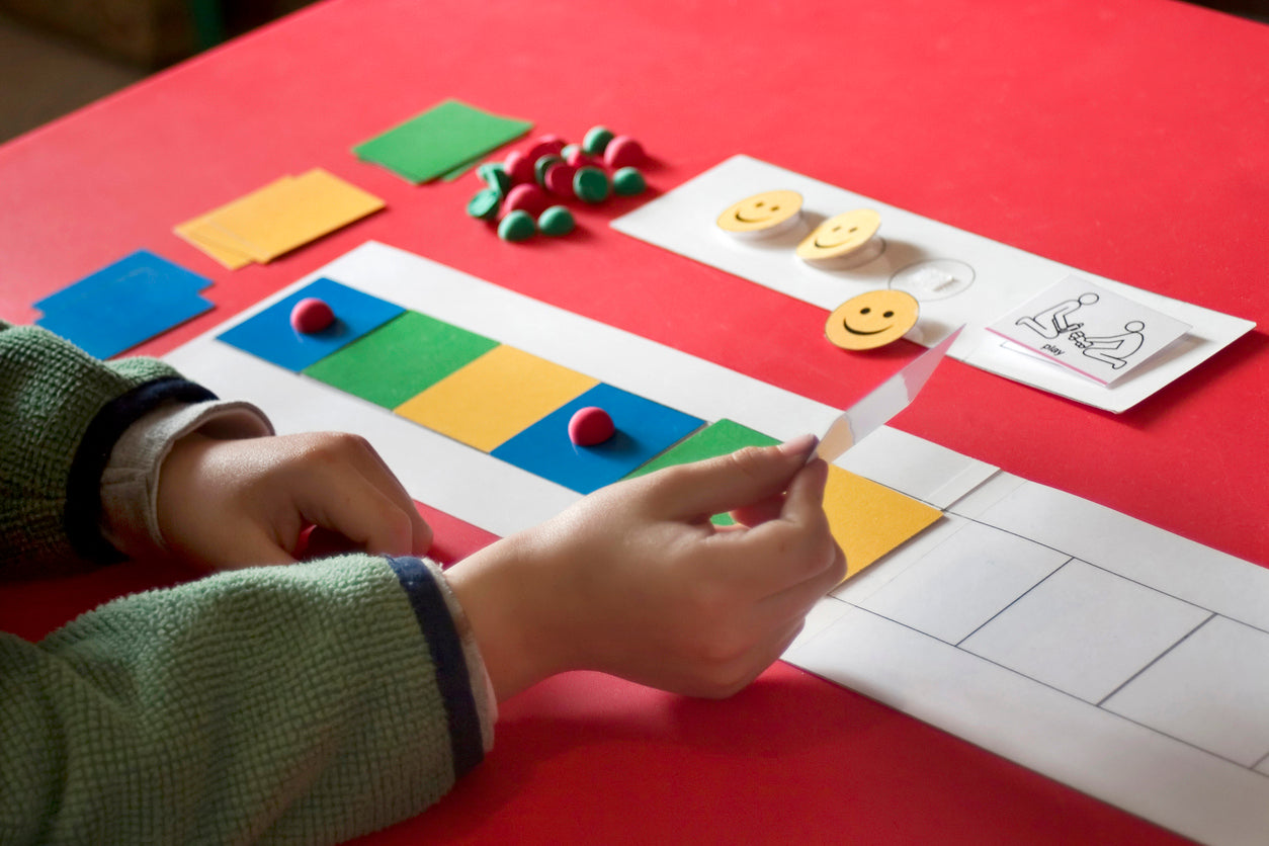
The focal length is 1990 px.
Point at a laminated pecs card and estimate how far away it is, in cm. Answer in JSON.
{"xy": [1089, 329], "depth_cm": 66.0}
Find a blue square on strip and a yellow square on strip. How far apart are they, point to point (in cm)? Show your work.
Blue square on strip: pixel (607, 455), depth ≈ 64.5 cm
Yellow square on strip: pixel (495, 399), depth ≈ 68.1 cm
Difference across the image ≈ 4.3 cm
Depth difference = 68.1 − 64.5 = 3.6 cm
Distance = √(difference across the image² + depth difference²) = √(4.3² + 3.6²) = 5.6 cm
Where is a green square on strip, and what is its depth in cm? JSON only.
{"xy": [400, 359], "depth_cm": 71.1}
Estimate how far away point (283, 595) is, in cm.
53.9
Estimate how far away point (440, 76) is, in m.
0.901
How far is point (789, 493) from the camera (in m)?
0.555
